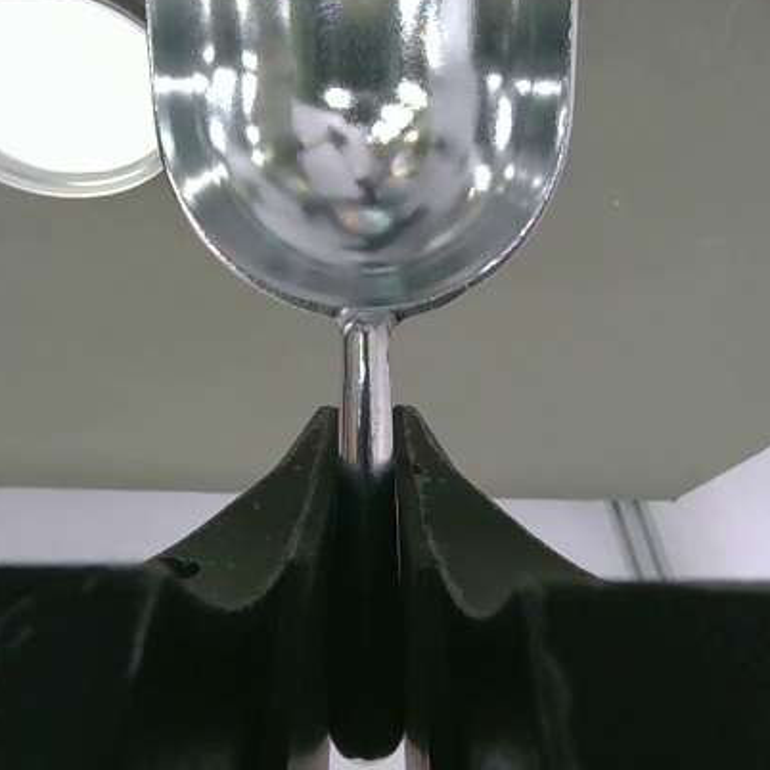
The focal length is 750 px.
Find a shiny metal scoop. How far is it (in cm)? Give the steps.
Position in the image: (359, 83)
Edges: (165, 162), (560, 162)
Size in the image = 560 - 165 = 395 px
True size: about 5.5 cm
Distance = focal length * true size / size in the image = 750 * 5.5 / 395 = 10.4 cm
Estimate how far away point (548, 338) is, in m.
0.446
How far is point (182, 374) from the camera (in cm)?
41.6
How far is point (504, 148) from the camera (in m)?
0.106
